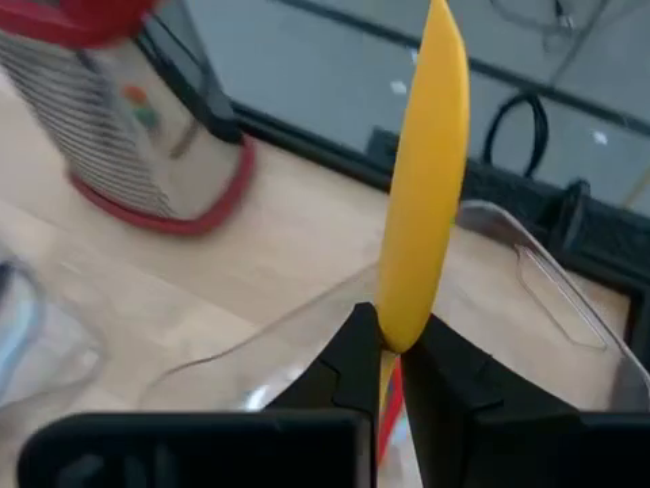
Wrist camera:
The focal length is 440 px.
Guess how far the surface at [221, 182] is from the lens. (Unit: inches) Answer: Roughly 14.9 inches.
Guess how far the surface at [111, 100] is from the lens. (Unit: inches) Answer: Roughly 10.5 inches.
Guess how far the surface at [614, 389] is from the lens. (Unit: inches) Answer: Roughly 13.3 inches.
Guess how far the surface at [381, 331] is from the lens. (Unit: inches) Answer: Roughly 3.5 inches.
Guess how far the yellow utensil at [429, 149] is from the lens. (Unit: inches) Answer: Roughly 2.8 inches.
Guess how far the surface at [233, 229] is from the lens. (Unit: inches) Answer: Roughly 15.9 inches.
